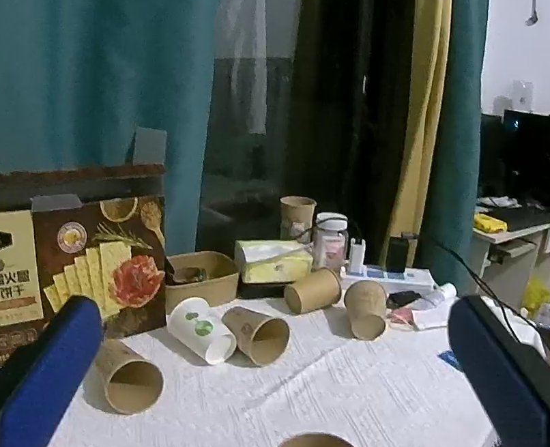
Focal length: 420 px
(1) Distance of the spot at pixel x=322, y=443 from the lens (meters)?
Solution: 0.336 m.
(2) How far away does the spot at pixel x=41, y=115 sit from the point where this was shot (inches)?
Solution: 20.8 in.
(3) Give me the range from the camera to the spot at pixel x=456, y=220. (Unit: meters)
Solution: 1.219 m.
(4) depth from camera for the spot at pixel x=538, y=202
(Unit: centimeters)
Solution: 170.4 cm.
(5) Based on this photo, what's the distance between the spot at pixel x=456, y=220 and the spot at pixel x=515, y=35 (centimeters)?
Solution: 139.7 cm.
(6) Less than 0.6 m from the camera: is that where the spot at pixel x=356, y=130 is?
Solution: No.
